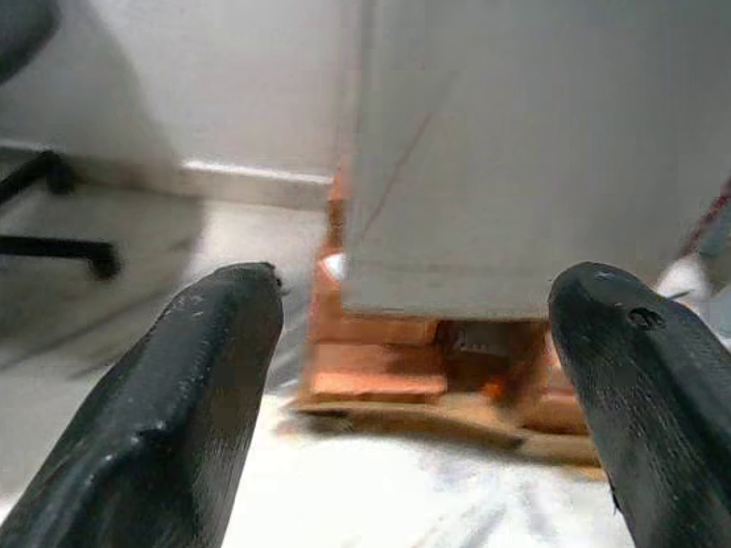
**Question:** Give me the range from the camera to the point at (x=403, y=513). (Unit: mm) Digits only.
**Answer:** 809

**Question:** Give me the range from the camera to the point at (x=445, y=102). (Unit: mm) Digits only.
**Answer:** 531

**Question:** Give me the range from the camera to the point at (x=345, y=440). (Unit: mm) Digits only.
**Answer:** 878

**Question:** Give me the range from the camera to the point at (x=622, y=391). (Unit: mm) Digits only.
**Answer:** 75

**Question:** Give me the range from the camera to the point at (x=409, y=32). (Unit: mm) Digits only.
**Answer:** 481

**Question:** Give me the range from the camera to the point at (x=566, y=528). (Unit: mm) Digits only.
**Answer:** 811

